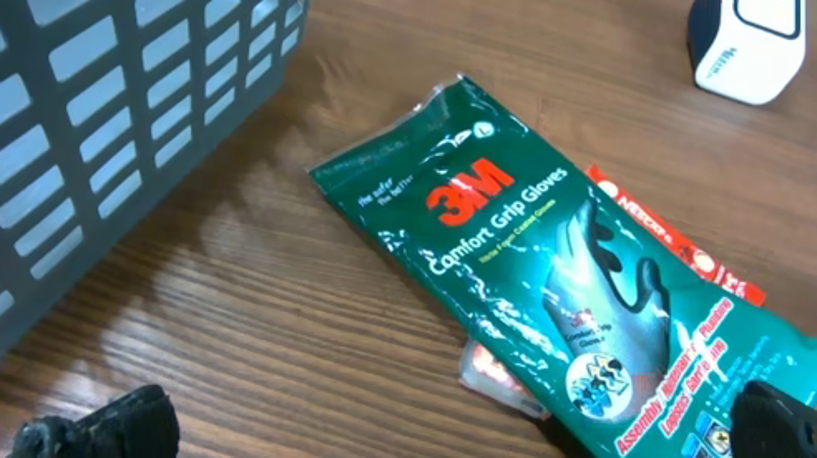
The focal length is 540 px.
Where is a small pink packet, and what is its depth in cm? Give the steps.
Location: (495, 375)
Opposite edges: (462, 357), (535, 419)
Span in the image = sqrt((535 - 462)^2 + (419 - 357)^2) = 96 px
Actual span ≈ 5.3 cm
Distance = focal length * actual span / span in the image = 540 * 5.3 / 96 = 29.8 cm
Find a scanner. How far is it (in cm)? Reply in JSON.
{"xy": [749, 25], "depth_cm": 48.0}
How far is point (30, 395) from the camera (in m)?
0.238
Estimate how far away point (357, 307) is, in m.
0.303
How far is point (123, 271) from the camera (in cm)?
27.9
